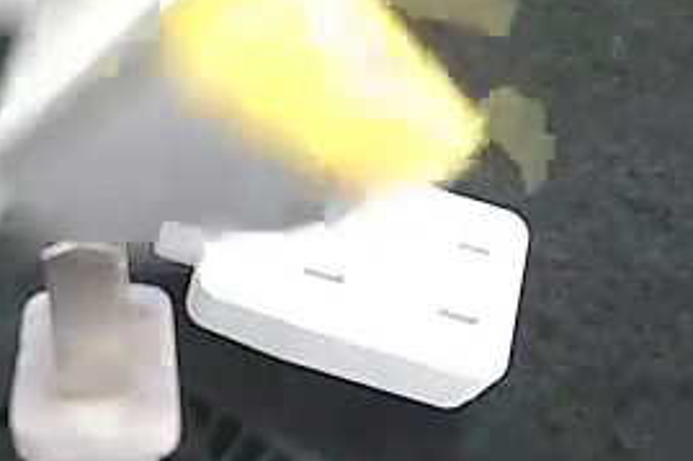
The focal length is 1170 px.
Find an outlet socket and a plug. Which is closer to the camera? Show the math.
Outlet socket: pixel (372, 297), depth ≈ 17.3 cm
Plug: pixel (94, 413), depth ≈ 11.6 cm
Comparison: 11.6 < 17.3
Closer to the camera: plug
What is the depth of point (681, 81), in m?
0.218
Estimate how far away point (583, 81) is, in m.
0.215
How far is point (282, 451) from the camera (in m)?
0.117
